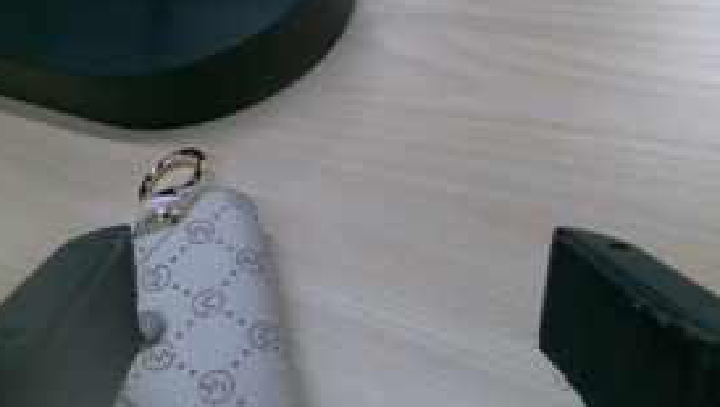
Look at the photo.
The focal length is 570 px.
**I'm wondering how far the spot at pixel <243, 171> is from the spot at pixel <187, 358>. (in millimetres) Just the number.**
90

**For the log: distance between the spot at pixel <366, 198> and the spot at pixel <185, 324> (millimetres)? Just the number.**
78

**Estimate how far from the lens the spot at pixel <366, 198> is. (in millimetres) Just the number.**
195

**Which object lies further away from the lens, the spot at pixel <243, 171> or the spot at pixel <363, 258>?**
spot at pixel <243, 171>

